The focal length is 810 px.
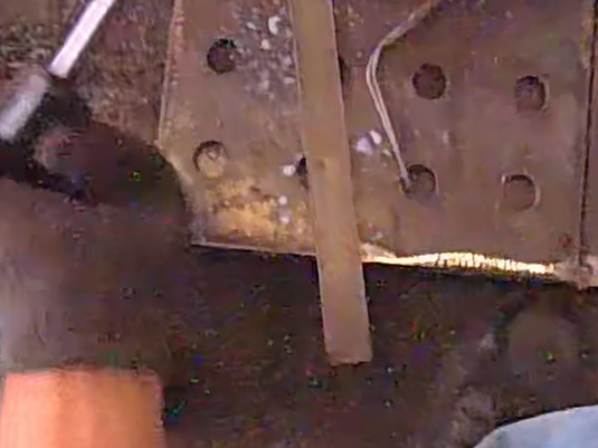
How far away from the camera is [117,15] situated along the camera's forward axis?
0.575 m

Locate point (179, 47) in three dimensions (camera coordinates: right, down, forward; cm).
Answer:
(-8.5, -12.6, 58.1)

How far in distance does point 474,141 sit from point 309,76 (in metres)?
0.129

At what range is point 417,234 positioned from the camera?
580 mm

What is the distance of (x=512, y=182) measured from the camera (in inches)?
23.06

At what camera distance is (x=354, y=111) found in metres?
0.577

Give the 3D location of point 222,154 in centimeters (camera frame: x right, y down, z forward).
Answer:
(-5.4, -4.9, 57.8)

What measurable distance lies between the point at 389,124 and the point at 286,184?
85 millimetres

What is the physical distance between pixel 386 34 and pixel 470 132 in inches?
3.68

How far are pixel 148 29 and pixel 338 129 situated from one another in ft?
0.501

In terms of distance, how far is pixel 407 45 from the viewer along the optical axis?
1.884 ft

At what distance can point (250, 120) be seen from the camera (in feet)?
1.899

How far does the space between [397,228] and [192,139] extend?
0.159 metres

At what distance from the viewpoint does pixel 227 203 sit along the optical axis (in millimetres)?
577

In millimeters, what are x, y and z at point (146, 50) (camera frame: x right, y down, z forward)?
(-108, -123, 576)

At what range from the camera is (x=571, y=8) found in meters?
0.577

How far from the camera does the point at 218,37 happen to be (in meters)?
0.583

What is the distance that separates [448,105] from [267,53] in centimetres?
13.6
